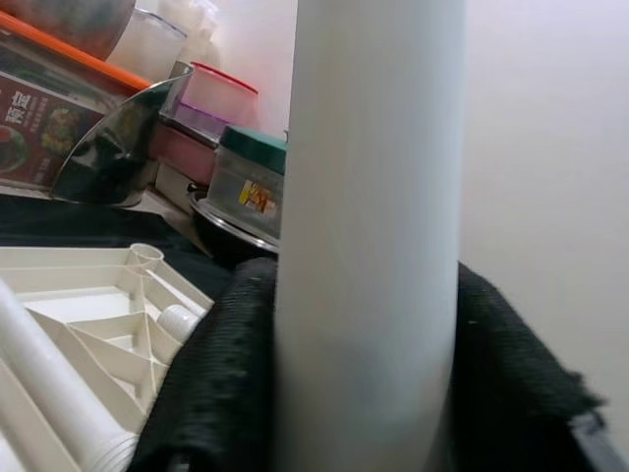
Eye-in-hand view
<question>Find the distance between pixel 141,199 and the camera. (in cm) No need to be exact.</question>
<answer>102 cm.</answer>
<question>What's the range from the camera to pixel 375,157? (in cm) No need to be exact.</question>
<answer>6 cm.</answer>
<question>What's the front-to-back distance from pixel 375,420 to pixel 134,36, relative to the camera? (in cm) No need to be exact.</question>
<answer>83 cm.</answer>
<question>In three-dimensional space, how far apart are pixel 375,157 and pixel 325,53? (in cm) No need to be exact.</question>
<answer>2 cm.</answer>
<question>Estimate how far from the lens pixel 356,434 is. (in cm) No need to be exact.</question>
<answer>6 cm.</answer>
<question>Tell me the distance from the camera to pixel 389,185. (in cm) No need to be exact.</question>
<answer>6 cm.</answer>
